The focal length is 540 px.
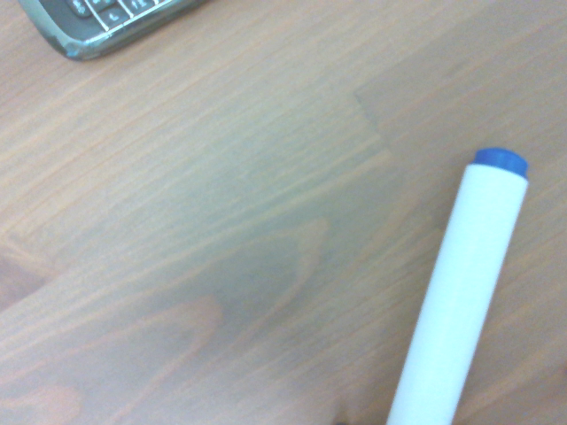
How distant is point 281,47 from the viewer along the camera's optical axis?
0.15m

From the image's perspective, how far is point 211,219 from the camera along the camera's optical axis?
6.11 inches

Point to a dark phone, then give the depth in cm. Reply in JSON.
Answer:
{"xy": [102, 21], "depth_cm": 14.4}

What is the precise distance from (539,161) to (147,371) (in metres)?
0.13

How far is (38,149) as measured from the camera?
0.15 m

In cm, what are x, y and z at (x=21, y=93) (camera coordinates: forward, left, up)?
(15.5, 7.5, 3.3)

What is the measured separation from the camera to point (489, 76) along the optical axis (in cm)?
15.6

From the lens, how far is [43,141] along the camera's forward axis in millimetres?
155

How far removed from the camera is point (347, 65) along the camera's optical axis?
155mm

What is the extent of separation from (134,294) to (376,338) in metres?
0.07

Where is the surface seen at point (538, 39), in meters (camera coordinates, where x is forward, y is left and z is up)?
(0.156, -0.073, 0.048)

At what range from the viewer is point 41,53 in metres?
0.15

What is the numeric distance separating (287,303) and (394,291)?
3.1cm

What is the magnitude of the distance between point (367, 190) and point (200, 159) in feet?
0.16

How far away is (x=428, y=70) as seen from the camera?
6.12 inches
